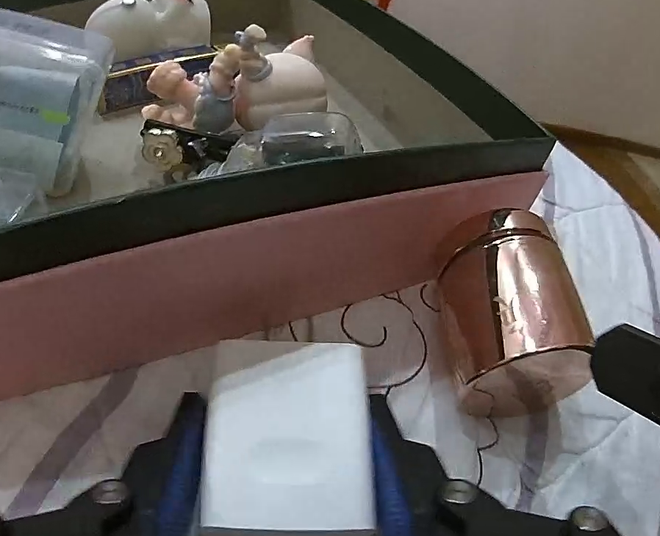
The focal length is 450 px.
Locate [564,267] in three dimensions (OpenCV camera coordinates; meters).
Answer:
(0.073, -0.001, 0.127)

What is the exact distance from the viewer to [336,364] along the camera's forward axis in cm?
11.4

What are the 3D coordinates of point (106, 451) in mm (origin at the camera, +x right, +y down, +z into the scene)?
(-58, 48, 101)

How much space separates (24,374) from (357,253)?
0.319 feet

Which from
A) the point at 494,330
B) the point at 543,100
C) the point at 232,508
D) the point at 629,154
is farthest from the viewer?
the point at 629,154

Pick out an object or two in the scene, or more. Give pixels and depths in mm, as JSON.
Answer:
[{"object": "pink storage box", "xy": [142, 291], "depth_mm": 97}, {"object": "flat white box", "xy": [286, 437], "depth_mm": 100}, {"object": "shiny copper canister", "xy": [511, 307], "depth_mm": 115}]

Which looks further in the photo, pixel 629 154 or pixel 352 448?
pixel 629 154

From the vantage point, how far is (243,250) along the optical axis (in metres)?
0.104

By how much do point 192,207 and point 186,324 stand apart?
38mm

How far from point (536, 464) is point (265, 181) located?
116mm

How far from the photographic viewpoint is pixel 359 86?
231 mm

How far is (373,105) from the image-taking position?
22.3 cm

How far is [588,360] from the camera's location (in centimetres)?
11.0

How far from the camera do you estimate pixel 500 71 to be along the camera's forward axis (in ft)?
5.321

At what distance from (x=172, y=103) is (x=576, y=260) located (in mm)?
190

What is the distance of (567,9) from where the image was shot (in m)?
1.448

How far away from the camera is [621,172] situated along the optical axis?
200.0cm

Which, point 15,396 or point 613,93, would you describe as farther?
point 613,93
